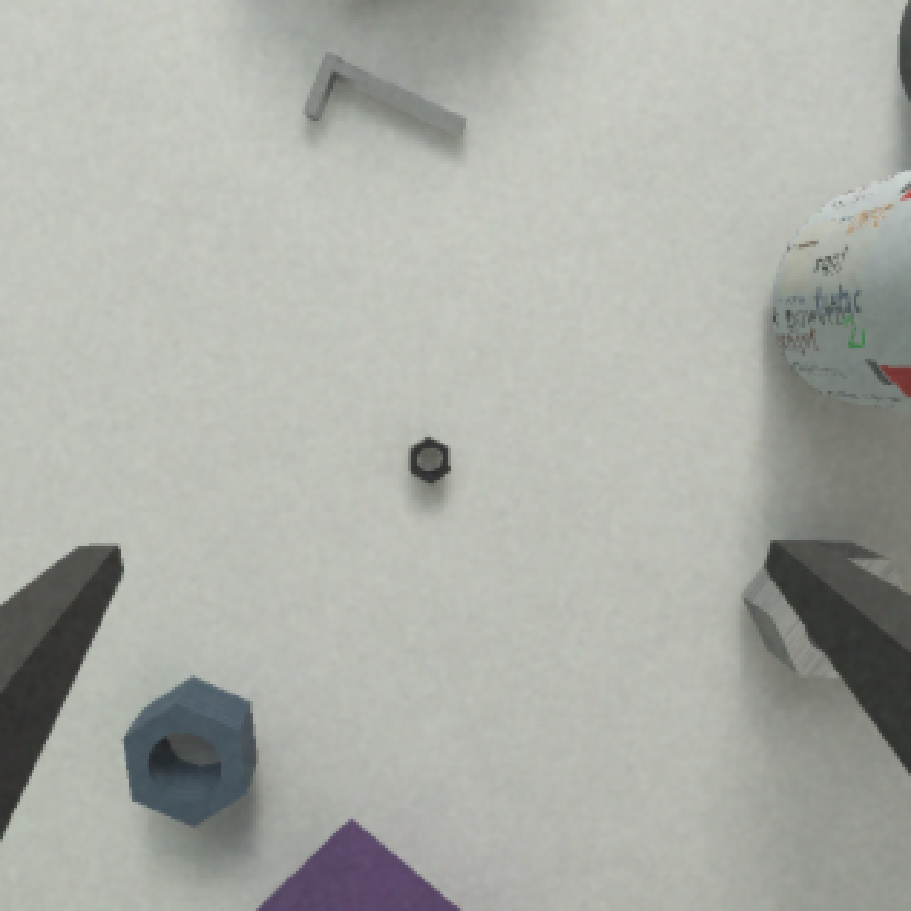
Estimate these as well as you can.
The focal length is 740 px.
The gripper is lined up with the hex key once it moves 0.01 m left and 0.07 m up.
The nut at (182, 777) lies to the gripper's left.
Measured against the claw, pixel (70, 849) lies left.
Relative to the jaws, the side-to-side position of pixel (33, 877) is 0.14 m left.
